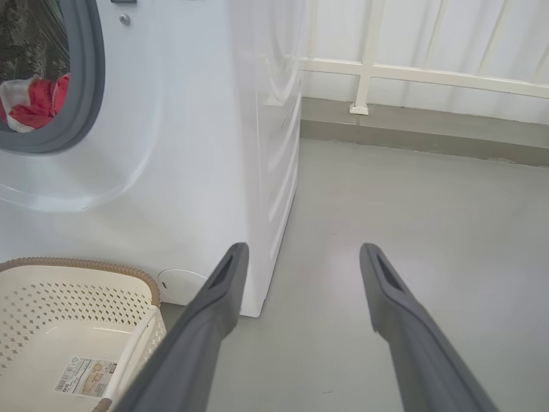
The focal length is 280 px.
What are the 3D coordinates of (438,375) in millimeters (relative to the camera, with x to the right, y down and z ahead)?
(35, 37, 55)

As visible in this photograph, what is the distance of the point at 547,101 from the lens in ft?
3.422

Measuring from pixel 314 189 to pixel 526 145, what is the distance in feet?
2.599

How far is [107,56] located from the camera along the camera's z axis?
0.274 meters

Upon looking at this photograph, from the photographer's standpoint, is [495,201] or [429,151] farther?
[429,151]

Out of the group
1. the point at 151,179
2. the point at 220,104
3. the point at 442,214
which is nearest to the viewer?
the point at 220,104

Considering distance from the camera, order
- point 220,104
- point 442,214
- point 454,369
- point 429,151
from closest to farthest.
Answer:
1. point 454,369
2. point 220,104
3. point 442,214
4. point 429,151

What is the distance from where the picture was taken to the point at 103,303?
471 millimetres

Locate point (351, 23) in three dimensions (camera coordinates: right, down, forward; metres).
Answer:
(0.274, -0.645, 1.016)

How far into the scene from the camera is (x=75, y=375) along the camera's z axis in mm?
429

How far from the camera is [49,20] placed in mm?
626

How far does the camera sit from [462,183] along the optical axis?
0.854 metres

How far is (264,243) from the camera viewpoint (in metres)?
0.429

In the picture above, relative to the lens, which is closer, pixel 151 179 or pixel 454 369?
pixel 454 369

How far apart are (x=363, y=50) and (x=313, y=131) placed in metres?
0.342

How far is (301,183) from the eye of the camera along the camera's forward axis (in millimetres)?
864

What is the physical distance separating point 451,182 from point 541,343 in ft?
1.759

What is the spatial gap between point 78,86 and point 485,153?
1.166 m

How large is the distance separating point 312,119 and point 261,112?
0.793 meters

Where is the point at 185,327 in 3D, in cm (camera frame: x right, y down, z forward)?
(-2.3, 3.1, 7.0)

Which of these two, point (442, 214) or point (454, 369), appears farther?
point (442, 214)

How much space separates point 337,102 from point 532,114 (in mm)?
805

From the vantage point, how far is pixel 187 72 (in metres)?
0.248
